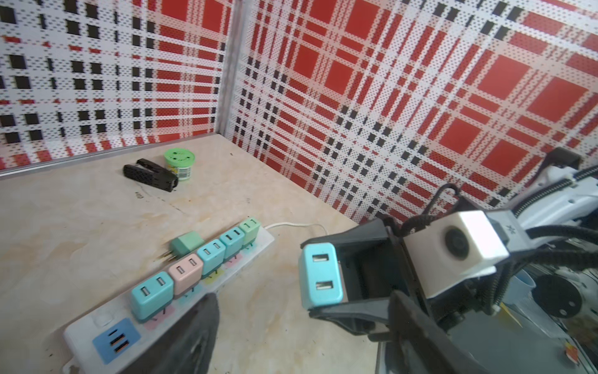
### In which direction, leftward or rightward from the camera, would a sideways sweep of the blue socket block seen at (320, 285) bring it into contact with the teal plug seen at (210, 252)?
leftward

### If a flashlight at the teal plug seen at (210, 252) were aimed straight at the blue socket block seen at (320, 285), which way across the photo would its beam point, right or left?
right

### Would the blue socket block seen at (320, 285) take up less of the picture if it were relocated to the white power strip seen at (94, 323)'s position?
yes

### If I flick the white power strip seen at (94, 323) sideways toward whichever left-or-right border of the image is farthest, does it go right or left?
right

### Where should a text box go to avoid covering the white power strip seen at (94, 323), left or right?
right

